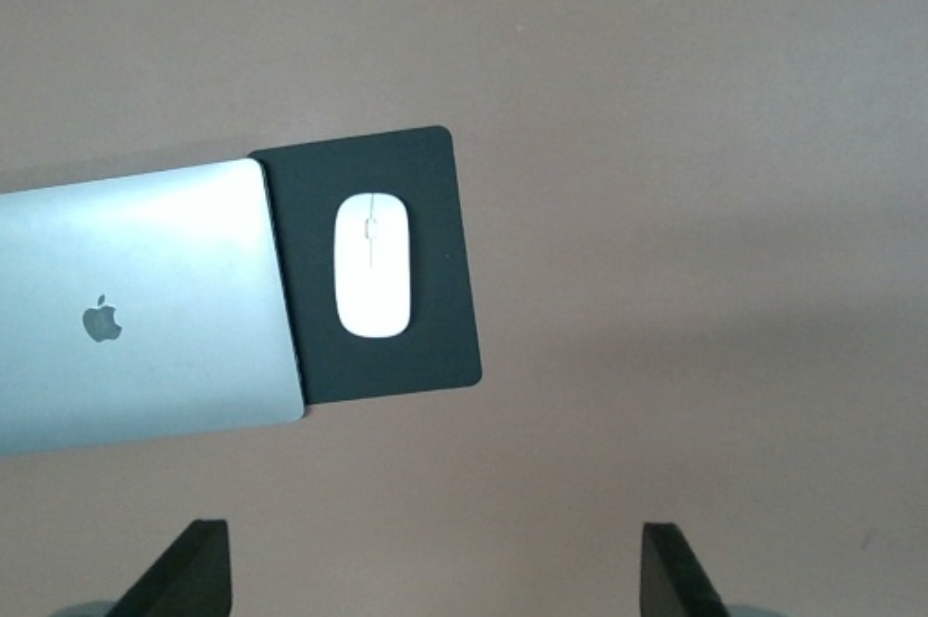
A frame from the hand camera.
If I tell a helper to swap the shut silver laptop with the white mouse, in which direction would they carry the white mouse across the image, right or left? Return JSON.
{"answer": "left"}

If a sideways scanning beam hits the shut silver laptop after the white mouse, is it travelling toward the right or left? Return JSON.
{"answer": "left"}

